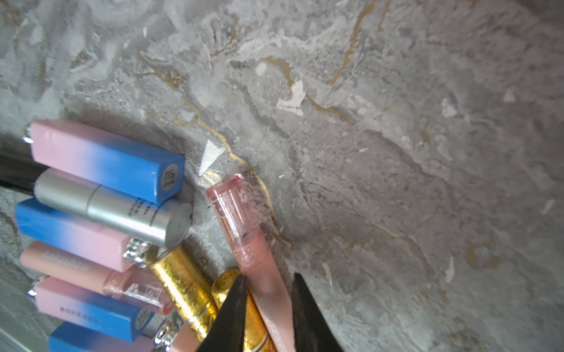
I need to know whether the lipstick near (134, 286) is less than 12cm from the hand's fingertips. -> Yes.
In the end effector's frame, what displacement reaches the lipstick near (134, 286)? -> 8.2cm to the left; 2.1cm down; 1.3cm forward.
